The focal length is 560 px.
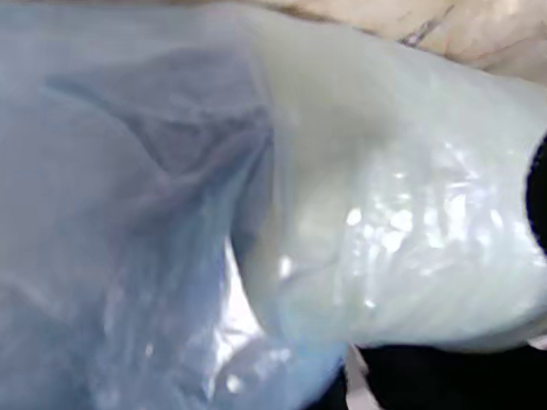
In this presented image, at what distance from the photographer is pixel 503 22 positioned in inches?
7.76

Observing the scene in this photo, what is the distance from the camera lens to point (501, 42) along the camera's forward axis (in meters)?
0.21

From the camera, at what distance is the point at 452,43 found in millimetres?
195

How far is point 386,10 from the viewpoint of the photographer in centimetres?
16.4
